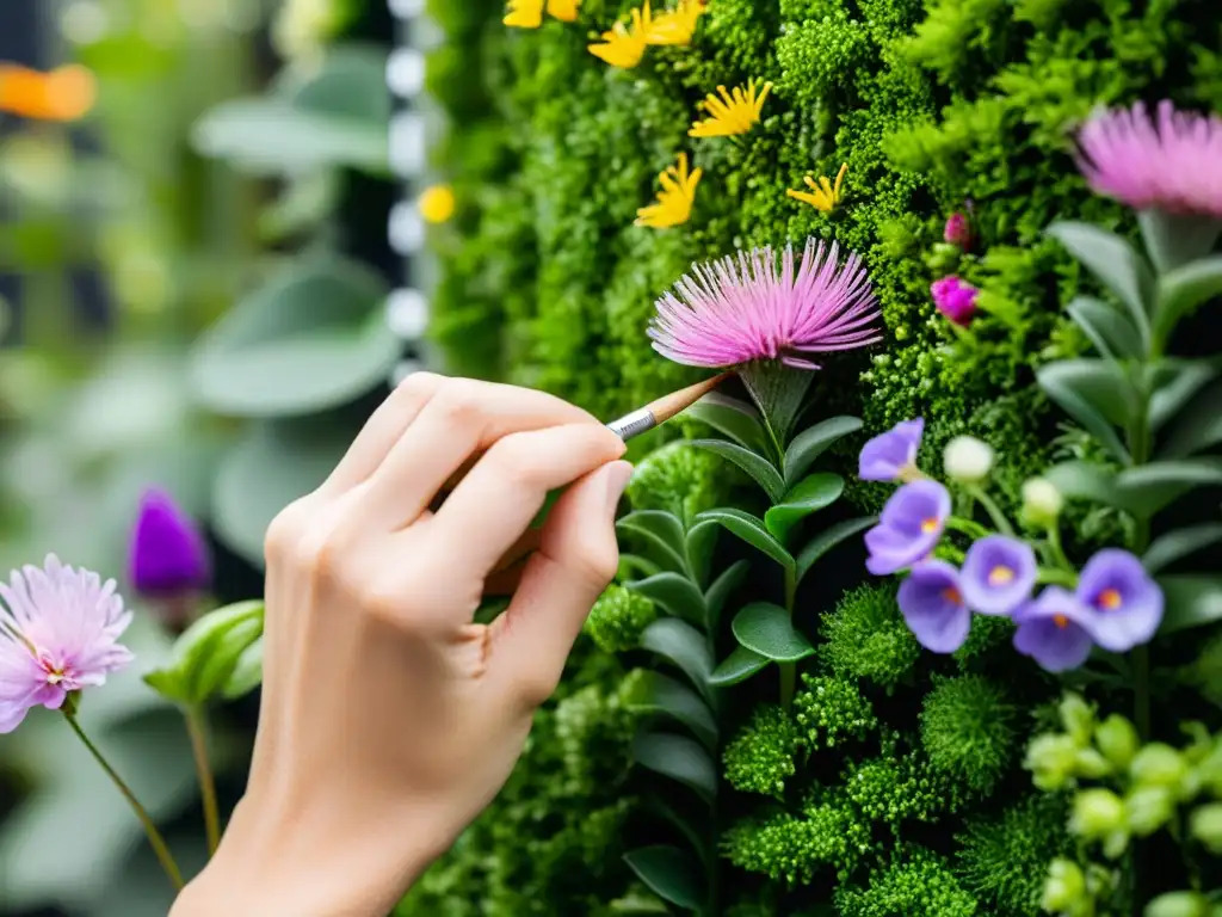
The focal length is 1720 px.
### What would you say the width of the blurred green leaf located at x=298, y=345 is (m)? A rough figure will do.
about 0.06 meters

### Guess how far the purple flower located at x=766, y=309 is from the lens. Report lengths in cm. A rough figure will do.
about 39 centimeters

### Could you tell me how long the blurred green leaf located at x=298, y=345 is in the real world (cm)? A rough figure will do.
about 9 centimeters

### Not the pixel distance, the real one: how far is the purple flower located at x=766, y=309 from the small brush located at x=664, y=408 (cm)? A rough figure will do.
about 4 centimeters

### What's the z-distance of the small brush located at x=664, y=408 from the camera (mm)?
about 411 millimeters

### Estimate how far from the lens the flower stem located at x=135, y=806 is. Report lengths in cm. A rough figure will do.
about 44 centimeters

